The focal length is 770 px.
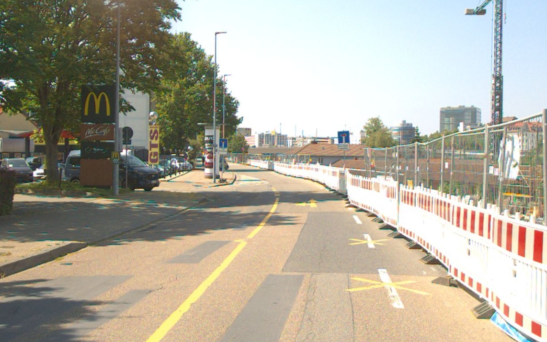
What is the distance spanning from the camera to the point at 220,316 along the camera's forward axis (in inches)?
309

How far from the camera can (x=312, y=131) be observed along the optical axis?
39620mm

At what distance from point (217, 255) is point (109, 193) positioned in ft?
64.9

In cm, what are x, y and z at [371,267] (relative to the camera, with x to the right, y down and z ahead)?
(144, 136, 1141)

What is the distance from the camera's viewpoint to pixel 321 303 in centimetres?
851

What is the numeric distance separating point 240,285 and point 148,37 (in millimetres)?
24941

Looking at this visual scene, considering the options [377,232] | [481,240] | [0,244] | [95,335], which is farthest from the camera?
[377,232]

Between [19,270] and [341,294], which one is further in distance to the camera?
[19,270]

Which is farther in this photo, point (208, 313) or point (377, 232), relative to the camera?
point (377, 232)

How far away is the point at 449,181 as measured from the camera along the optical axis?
13.6 metres

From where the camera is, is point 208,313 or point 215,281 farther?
point 215,281

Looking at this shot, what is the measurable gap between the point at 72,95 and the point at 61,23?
2.94 m

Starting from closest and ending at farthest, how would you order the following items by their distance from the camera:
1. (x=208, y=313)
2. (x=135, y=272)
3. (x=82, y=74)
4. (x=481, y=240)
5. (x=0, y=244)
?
(x=208, y=313) → (x=481, y=240) → (x=135, y=272) → (x=0, y=244) → (x=82, y=74)

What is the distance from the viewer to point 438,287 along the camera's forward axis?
32.4ft

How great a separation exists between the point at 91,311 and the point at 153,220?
43.9ft

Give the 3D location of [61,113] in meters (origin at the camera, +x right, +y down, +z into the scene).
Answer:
(-9.57, -2.46, 34.79)

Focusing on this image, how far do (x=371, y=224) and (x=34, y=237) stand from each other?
330 inches

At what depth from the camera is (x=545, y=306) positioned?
20.9ft

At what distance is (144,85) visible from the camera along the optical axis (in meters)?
37.3

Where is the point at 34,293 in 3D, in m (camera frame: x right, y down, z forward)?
(-2.88, 1.41, 9.32)

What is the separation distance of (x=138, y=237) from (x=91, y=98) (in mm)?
18024

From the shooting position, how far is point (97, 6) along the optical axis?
103 feet

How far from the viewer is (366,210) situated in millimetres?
25233
